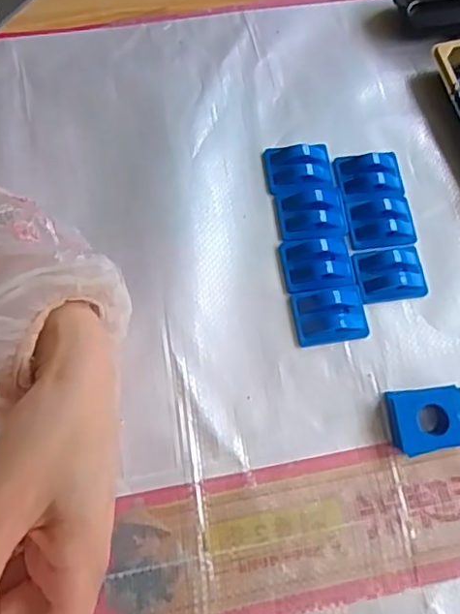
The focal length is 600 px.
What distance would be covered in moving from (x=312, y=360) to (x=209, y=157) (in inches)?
6.00

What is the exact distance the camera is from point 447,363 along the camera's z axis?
37.6 centimetres

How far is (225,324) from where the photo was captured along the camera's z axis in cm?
37.6

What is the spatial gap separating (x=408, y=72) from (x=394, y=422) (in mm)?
258

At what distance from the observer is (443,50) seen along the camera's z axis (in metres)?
0.42

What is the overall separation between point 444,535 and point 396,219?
0.19m

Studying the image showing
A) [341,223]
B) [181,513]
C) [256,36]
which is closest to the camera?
[181,513]

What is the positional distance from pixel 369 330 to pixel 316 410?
0.06 meters

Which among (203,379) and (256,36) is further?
(256,36)

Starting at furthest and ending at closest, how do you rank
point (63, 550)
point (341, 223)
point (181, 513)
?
point (341, 223) → point (181, 513) → point (63, 550)

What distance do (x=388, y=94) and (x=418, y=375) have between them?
0.20 meters

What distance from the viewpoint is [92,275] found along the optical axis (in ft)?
0.98

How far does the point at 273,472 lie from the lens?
1.160 feet

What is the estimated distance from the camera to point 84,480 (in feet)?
0.89

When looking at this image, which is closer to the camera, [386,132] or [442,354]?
[442,354]

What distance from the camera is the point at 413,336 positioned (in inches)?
14.96

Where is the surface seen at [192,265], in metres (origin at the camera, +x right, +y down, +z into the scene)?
(-0.024, -0.027, 0.382)

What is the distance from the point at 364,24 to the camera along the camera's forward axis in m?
0.45

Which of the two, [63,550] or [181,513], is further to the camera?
[181,513]

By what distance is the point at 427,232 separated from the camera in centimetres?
40.3

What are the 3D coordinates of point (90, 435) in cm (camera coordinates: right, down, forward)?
(-6.2, 5.6, 27.8)

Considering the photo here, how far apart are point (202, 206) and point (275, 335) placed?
0.10m

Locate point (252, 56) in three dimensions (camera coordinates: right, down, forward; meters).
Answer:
(0.017, -0.187, 0.434)
